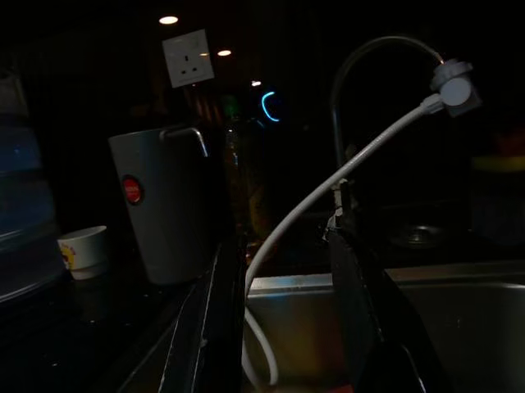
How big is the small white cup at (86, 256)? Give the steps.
Physical size ~ 10.0 cm
Endpoints: (80, 230), (92, 278)
Size in pixels = sqrt((92 - 80)**2 + (278 - 230)**2) = 49 px
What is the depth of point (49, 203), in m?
0.645
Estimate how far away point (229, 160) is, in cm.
52.6
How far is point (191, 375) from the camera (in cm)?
6.0
